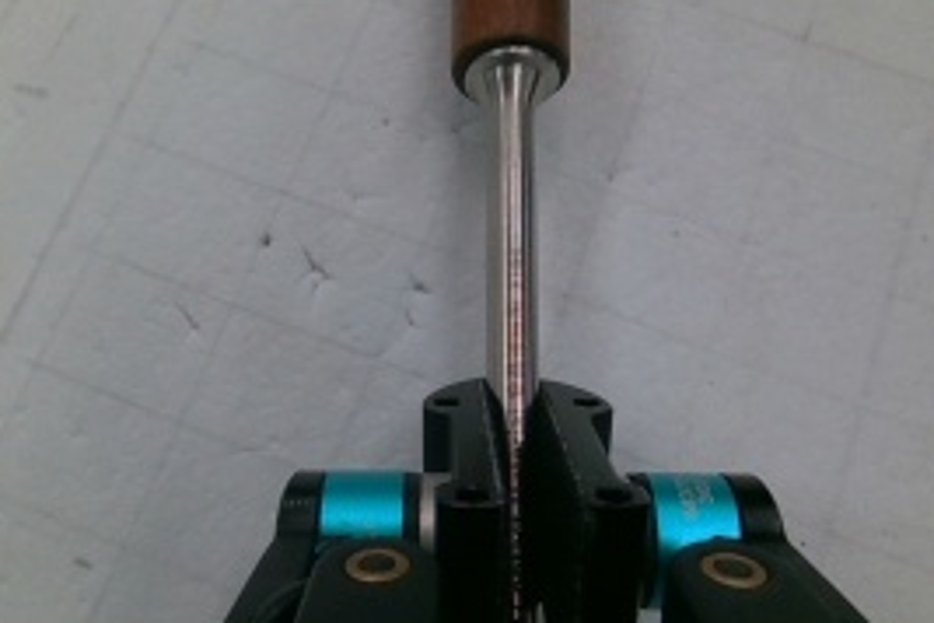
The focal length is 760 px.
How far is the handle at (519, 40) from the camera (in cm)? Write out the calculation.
True span ≈ 1.5 cm
Edge pixels: (453, 40), (568, 40)
Span in the image = 568 − 453 = 115 px
Depth = focal length × true span / span in the image = 760 × 1.5 / 115 = 9.9 cm
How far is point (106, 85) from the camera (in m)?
0.125
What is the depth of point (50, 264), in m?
0.118
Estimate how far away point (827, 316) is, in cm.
11.9
